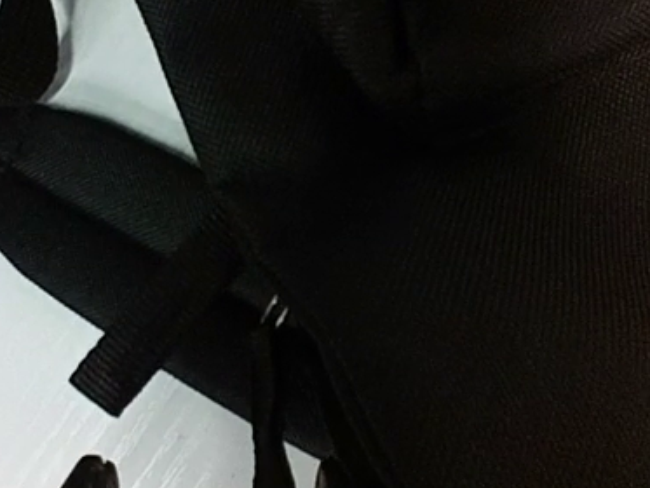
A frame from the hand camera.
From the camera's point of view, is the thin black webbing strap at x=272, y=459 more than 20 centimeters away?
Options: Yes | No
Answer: No
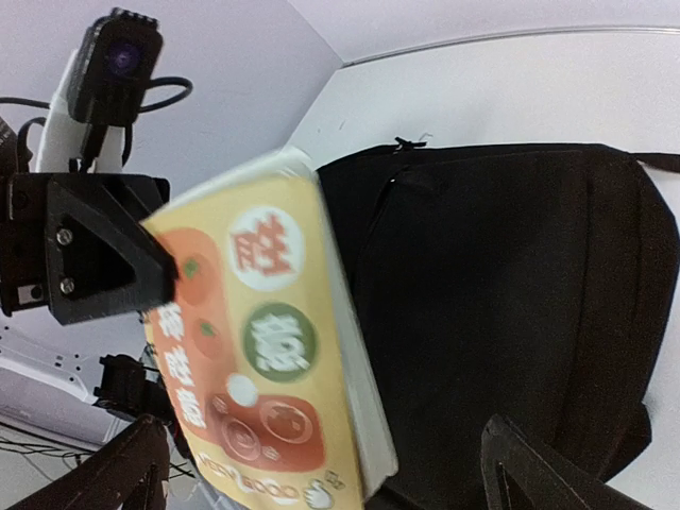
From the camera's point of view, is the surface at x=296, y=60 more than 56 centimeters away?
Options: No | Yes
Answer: Yes
